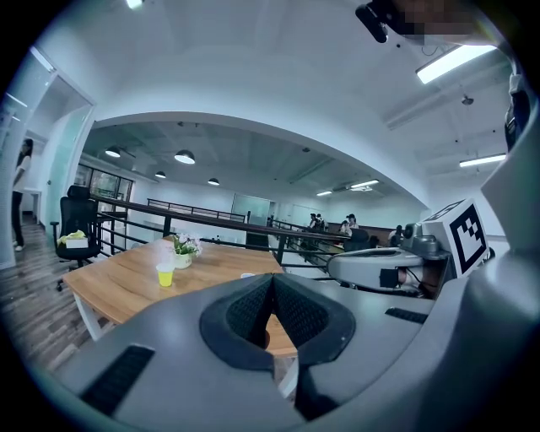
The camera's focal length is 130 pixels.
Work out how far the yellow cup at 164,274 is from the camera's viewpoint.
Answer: around 0.391 metres
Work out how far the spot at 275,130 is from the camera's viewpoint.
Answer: around 1.463 metres
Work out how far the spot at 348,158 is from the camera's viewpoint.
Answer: around 1.722 metres
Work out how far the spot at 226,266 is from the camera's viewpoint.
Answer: around 0.759 metres
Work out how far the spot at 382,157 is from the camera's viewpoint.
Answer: around 1.883 metres
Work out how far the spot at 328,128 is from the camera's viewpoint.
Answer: around 1.584 metres
